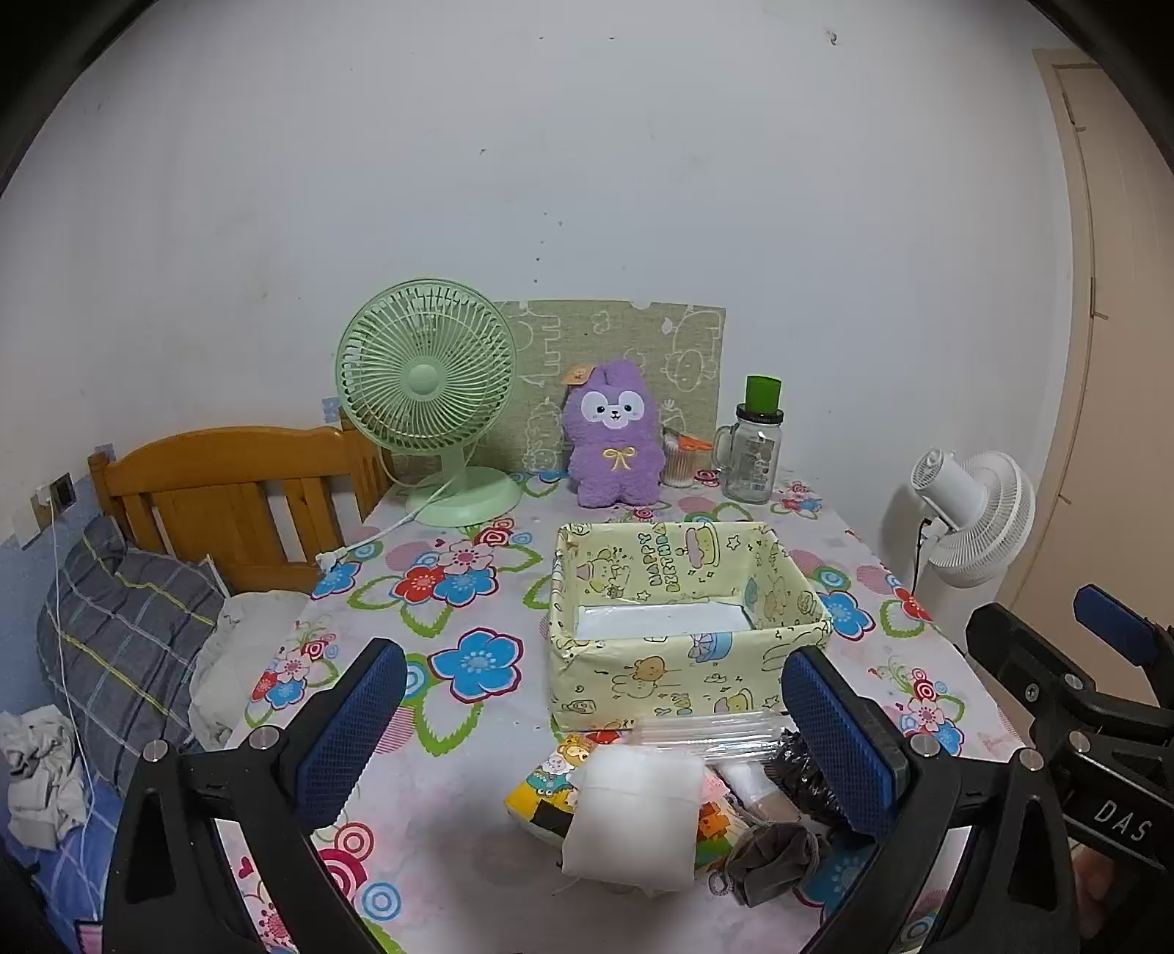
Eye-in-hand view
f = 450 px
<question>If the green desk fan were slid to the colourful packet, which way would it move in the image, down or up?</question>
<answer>down</answer>
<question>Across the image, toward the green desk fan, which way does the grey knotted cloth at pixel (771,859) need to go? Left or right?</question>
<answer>left</answer>
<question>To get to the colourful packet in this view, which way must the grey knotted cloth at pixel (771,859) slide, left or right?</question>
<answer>left</answer>
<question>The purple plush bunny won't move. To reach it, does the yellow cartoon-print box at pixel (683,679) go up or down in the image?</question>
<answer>up</answer>
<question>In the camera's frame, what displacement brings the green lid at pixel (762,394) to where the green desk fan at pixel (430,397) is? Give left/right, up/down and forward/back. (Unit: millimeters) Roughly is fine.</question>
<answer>left by 421 mm, down by 39 mm, back by 125 mm</answer>
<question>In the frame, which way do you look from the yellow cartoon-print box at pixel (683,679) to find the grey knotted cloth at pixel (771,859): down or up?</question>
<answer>down</answer>
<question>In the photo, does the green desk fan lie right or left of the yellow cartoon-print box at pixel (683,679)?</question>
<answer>left</answer>
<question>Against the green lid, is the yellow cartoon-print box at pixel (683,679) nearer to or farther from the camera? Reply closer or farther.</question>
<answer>closer</answer>
